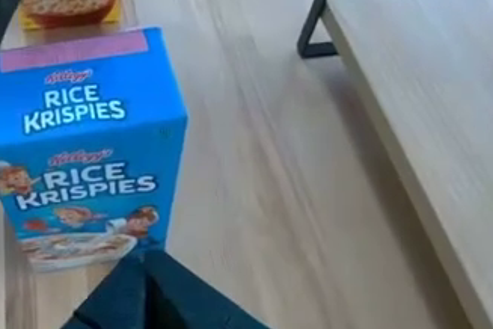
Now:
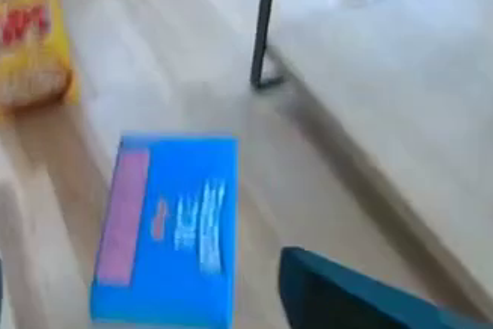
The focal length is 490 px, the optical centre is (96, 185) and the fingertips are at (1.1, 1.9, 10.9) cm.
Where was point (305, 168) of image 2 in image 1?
[331, 143]
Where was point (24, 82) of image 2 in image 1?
out of view
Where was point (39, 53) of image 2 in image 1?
out of view
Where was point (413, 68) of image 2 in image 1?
[475, 60]
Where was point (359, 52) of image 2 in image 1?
[420, 32]
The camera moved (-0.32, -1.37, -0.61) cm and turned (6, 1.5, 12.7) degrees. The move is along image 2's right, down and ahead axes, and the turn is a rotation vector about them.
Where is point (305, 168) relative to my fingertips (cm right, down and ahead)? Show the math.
Same point in image 1: (331, 143)
Lens distortion: small
Without the rotation = (331, 143) rotated by (-6, -1.5, -12.7) degrees = (305, 146)
Shift in y = 146 - 168 = -22 px
Pixels from centre = 146 - 185 = -39 px
Depth = (focal length × move down - pixels from centre × move ahead) / shift = (490 × (-1.37) - (-39) × (-0.61)) / (-22) = (-671.3 - 23.79) / (-22) = -695.09 / (-22) = 31.6 cm
Right of the camera = (x - centre x) × depth / focal length = (305 - 96) × 31.6 / 490 = 13.5 cm
Down from the camera = (y - centre y) × depth / focal length = (168 - 185) × 31.6 / 490 = -1.1 cm
From the fingertips = (right, down, depth) - fingertips = (13.5, -1.1, 31.6) - (1.1, 1.9, 10.9) = (12.4, -3.0, 20.7) cm
Between the fingers? no
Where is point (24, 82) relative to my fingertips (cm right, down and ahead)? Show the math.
Same point in image 1: out of view, so can't triangulate
Depth by eye ≈ 34.7 cm
Right of the camera = (x - centre x) × depth / focal length = (24 - 96) × 34.7 / 490 = -5.1 cm
Down from the camera = (y - centre y) × depth / focal length = (82 - 185) × 34.7 / 490 = -7.3 cm
From the fingertips = (right, down, depth) - fingertips = (-5.1, -7.3, 34.7) - (1.1, 1.9, 10.9) = (-6.2, -9.2, 23.8) cm
Between the fingers? no
